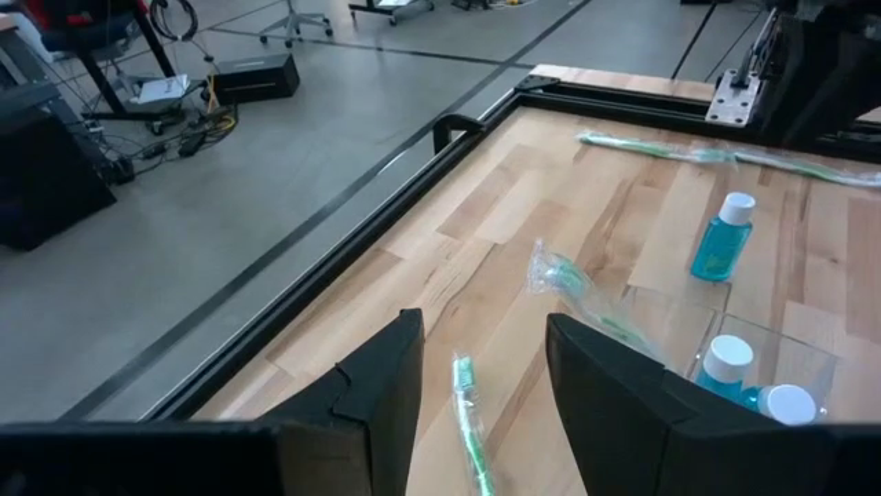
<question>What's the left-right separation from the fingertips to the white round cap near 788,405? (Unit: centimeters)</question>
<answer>right 18.1 cm</answer>
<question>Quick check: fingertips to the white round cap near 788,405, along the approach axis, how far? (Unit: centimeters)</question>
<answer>approximately 10.7 cm</answer>
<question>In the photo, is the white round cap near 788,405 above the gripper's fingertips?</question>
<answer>no</answer>
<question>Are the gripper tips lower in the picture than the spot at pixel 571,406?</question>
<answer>no</answer>
